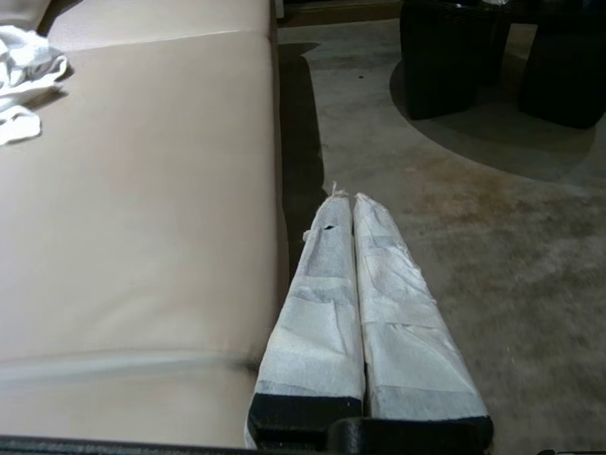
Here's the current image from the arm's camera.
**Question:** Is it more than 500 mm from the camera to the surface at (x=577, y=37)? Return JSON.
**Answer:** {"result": true}

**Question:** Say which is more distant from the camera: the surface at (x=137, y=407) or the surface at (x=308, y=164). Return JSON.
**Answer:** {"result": "surface at (x=308, y=164)"}

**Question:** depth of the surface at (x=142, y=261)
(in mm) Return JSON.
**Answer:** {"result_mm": 435}

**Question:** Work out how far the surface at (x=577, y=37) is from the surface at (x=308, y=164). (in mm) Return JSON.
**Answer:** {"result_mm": 803}

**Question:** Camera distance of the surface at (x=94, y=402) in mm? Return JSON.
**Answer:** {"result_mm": 337}

